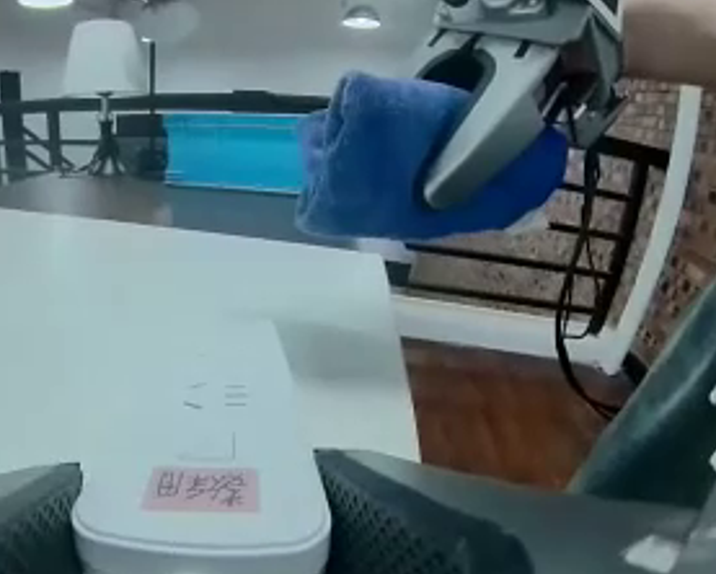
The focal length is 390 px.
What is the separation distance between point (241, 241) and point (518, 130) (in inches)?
12.33

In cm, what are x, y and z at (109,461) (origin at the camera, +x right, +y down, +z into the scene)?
(-6.2, 5.0, 8.7)

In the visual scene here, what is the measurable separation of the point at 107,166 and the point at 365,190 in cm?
84.4

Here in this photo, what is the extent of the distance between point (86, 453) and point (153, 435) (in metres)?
0.079

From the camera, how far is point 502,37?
203 millimetres

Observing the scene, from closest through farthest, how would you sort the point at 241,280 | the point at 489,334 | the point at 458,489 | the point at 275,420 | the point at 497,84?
the point at 458,489, the point at 275,420, the point at 497,84, the point at 241,280, the point at 489,334

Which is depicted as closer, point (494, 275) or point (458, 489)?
point (458, 489)

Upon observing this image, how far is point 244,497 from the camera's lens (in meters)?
0.090

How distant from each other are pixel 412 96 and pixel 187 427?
180mm

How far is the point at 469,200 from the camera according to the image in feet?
0.744

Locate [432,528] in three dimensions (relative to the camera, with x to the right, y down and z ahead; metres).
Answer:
(0.018, 0.047, 0.077)

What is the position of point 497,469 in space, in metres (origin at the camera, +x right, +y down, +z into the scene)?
(0.450, 0.542, 1.226)

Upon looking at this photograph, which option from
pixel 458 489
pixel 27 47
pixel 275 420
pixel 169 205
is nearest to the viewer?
pixel 458 489

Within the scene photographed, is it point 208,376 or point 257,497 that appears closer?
point 257,497

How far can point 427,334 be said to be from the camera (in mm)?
1901

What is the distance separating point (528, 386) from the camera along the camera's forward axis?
5.502 feet

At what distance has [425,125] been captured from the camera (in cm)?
19.8

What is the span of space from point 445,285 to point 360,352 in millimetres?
1842

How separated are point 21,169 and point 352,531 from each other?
9.699 feet

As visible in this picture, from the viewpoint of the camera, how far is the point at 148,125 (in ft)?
3.128

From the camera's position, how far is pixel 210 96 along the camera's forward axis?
4.716 ft

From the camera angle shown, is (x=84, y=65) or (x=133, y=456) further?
(x=84, y=65)

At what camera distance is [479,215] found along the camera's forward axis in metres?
0.242
